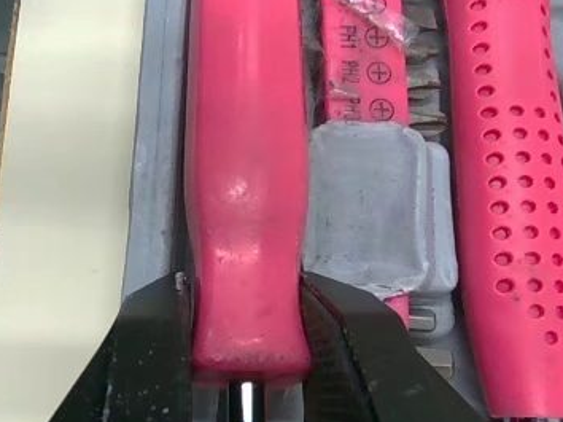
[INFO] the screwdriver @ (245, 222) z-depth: 94 millimeters
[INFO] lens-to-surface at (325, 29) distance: 125 millimeters
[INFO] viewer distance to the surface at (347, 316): 83 millimeters
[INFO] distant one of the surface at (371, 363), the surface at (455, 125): The surface at (455, 125)
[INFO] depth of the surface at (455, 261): 116 millimeters
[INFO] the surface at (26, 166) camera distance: 132 millimeters
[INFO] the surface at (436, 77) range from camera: 130 millimeters
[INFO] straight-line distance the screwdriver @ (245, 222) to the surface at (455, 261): 43 millimeters
